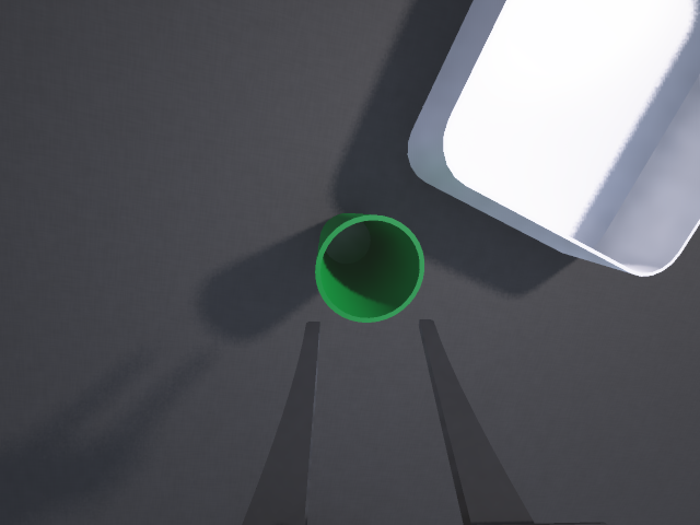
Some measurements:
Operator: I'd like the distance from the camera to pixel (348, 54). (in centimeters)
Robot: About 26.1 cm
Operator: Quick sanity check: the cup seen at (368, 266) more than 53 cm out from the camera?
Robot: No
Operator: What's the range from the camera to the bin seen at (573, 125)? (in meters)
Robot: About 0.299 m
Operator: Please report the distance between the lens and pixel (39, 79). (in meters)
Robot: About 0.235 m
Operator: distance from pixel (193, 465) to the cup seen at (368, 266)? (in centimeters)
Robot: About 25.0 cm
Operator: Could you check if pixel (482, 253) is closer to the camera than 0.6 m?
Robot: Yes
